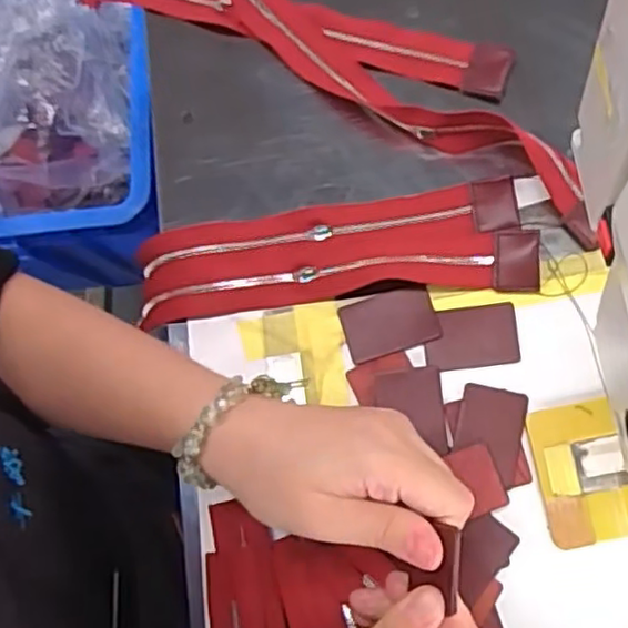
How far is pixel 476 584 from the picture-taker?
0.364 m

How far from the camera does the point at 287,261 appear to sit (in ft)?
1.421

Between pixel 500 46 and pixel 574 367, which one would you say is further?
pixel 500 46

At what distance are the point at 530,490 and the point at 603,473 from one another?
0.125 feet

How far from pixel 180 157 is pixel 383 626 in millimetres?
308

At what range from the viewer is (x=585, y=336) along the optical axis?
385 millimetres

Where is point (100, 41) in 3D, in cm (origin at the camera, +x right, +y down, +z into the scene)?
(-22.2, -28.9, 83.5)

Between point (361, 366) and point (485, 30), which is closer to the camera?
point (361, 366)

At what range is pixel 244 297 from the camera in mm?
435

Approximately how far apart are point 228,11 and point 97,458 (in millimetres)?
312

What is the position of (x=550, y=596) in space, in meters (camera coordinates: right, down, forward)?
(0.119, 0.142, 0.356)

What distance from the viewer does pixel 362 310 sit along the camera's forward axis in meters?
0.419

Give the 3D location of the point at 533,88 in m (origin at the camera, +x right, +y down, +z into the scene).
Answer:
(0.141, -0.145, 0.463)

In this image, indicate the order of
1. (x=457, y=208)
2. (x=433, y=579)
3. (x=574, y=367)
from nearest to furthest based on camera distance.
(x=433, y=579)
(x=574, y=367)
(x=457, y=208)

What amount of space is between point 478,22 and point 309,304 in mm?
213

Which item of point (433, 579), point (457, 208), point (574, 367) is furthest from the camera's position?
point (457, 208)

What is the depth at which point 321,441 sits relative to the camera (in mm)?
314

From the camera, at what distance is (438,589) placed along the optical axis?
0.292 m

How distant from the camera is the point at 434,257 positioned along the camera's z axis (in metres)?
0.415

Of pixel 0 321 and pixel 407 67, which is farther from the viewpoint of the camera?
pixel 407 67

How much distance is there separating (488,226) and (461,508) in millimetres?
182

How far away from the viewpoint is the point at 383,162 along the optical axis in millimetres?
451
